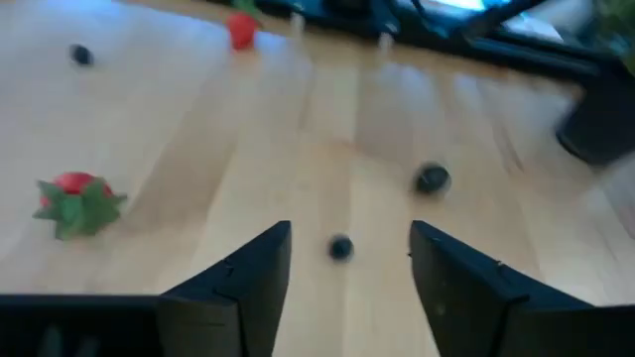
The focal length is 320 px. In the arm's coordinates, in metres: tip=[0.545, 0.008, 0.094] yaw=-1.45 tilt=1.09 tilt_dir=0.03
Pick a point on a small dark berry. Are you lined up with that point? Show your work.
Small dark berry: pixel (339, 249)
Going straight down, the gripper lands at: (309, 326)
Offset right in the picture ≈ 0.016 m
Offset up in the picture ≈ 0.044 m
Picture right, in the arm's axes = (cos(yaw), sin(yaw)) = (cos(-1.45), sin(-1.45)) = (0.121, -0.993)
Picture up, in the arm's axes = (-sin(yaw), cos(yaw)) = (0.993, 0.121)
Move = offset right × picture right + offset up × picture up = 0.016 × (0.121, -0.993) + 0.044 × (0.993, 0.121) = (0.046, -0.011) m
New position = tip + move = (0.545, 0.008) + (0.046, -0.011) = (0.591, -0.003) m
Distance to move = √(0.046² + (-0.011)²) = 0.047 m
Lined up (within 0.02 m)? 0.047 ≥ 0.02, so no
